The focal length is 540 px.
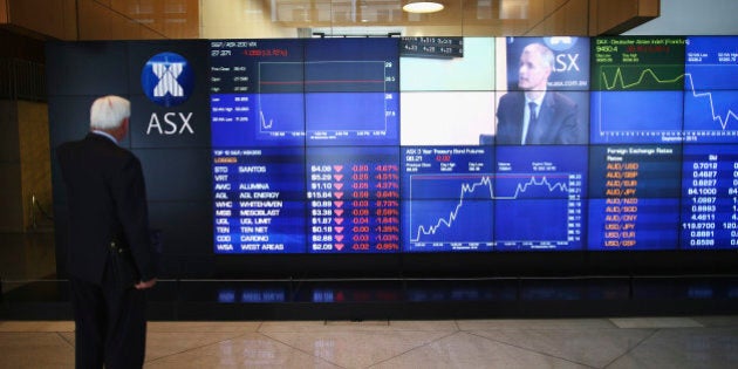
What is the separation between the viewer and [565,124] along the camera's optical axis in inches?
242

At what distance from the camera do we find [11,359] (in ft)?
14.5

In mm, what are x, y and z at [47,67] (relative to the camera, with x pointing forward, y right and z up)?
(6141, -3633, 1324)

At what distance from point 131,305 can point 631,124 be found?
5463mm

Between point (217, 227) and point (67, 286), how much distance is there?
1.68 metres

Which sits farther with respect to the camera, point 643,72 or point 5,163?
point 5,163

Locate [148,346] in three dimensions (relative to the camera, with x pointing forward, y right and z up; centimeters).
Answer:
(469, -190, -139)

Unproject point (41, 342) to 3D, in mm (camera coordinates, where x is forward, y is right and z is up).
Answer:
(4762, -2869, -1386)

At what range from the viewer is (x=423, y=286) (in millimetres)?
5848

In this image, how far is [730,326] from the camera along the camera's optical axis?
5.12 meters

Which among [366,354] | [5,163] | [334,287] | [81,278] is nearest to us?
[81,278]

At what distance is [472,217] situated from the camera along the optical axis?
20.5ft

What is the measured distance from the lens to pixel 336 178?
20.4 feet

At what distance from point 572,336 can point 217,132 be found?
4247mm

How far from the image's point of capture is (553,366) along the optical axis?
421cm

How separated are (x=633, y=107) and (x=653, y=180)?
2.89 feet

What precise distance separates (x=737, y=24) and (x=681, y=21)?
2.20ft

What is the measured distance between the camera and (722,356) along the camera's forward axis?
439cm

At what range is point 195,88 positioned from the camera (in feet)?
20.1

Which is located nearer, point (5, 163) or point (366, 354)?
point (366, 354)

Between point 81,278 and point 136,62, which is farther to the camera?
point 136,62

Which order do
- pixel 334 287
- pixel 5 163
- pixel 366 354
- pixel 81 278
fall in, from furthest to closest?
pixel 5 163, pixel 334 287, pixel 366 354, pixel 81 278

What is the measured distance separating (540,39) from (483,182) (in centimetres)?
172
